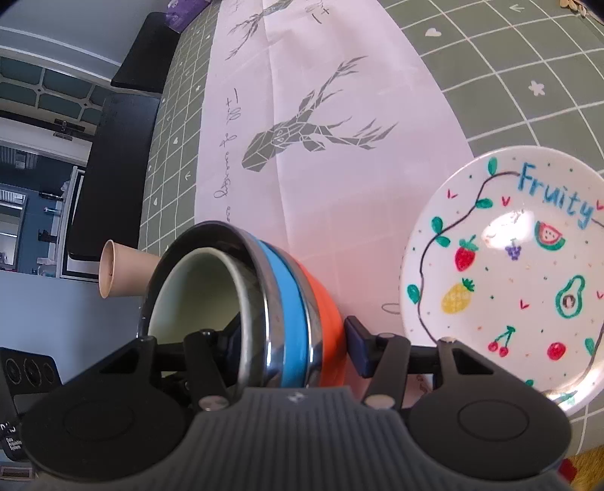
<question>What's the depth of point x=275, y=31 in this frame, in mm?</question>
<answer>roughly 301 mm</answer>
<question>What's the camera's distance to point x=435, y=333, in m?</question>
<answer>roughly 0.133 m</answer>
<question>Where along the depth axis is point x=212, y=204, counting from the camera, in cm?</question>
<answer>roughly 30.9 cm</answer>
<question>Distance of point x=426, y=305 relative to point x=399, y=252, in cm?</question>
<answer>roughly 4.6 cm</answer>
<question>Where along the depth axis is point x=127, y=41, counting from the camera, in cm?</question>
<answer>roughly 77.9 cm</answer>
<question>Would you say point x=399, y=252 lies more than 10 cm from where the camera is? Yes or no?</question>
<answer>yes</answer>
